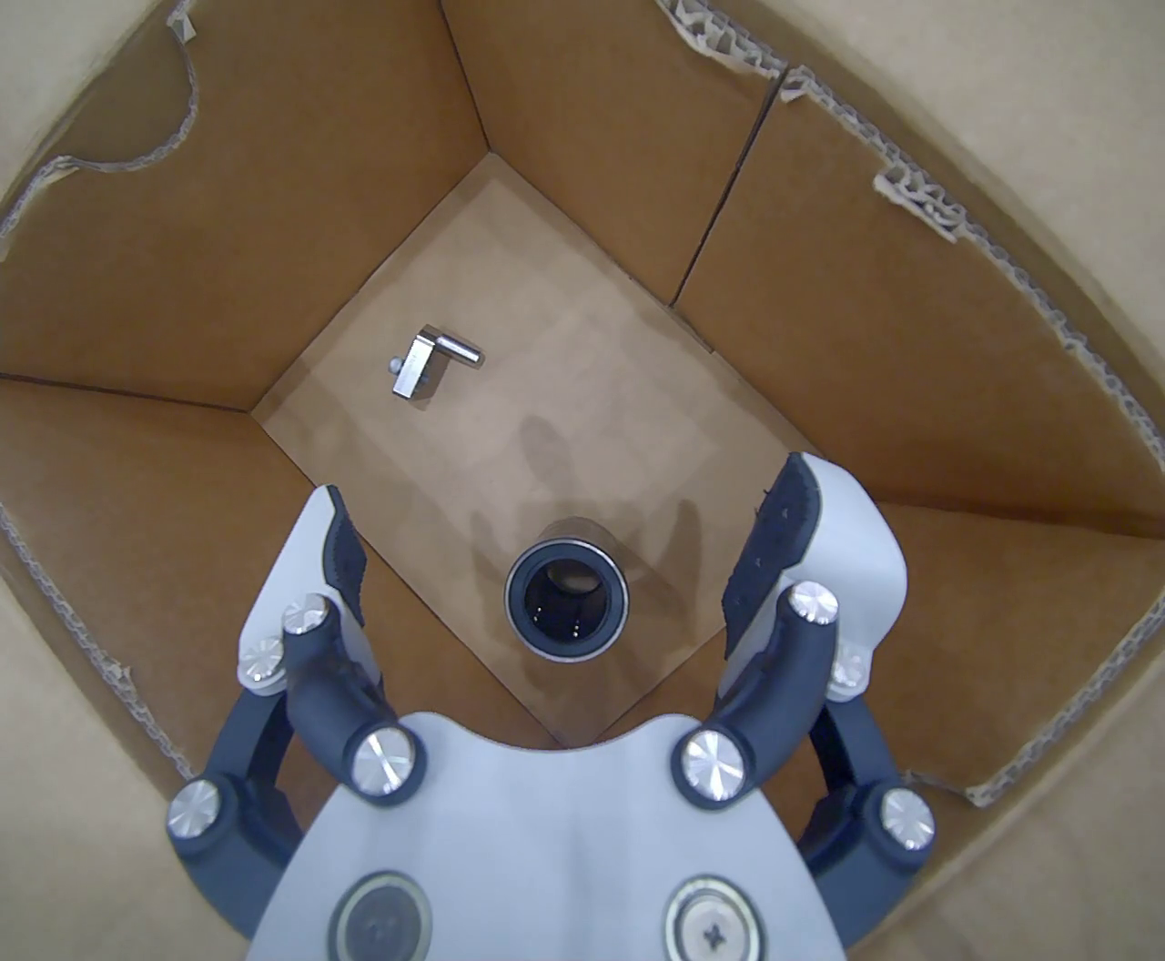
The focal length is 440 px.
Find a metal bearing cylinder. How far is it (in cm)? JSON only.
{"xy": [568, 601], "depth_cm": 21.5}
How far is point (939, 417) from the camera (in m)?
0.132
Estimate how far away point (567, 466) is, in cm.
24.2
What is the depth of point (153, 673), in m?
0.116
